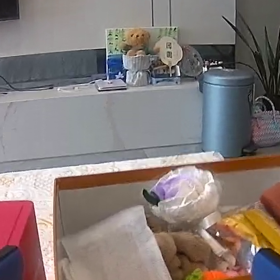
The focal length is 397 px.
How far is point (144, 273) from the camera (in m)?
0.32
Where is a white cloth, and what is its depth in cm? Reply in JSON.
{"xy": [115, 249], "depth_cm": 35.7}
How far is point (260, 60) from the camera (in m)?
2.00
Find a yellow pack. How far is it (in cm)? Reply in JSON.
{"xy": [260, 228], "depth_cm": 36.6}
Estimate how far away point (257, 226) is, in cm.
36.9
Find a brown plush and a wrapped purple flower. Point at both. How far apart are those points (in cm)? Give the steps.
Brown plush: at (181, 244), depth ≈ 36.3 cm
Wrapped purple flower: at (181, 188), depth ≈ 39.5 cm
Offset across the image ≈ 5.0 cm
Depth offset = 39.5 − 36.3 = 3.2 cm
Total distance = √(offset across the image² + depth offset²) = √(5.0² + 3.2²) = 5.9 cm
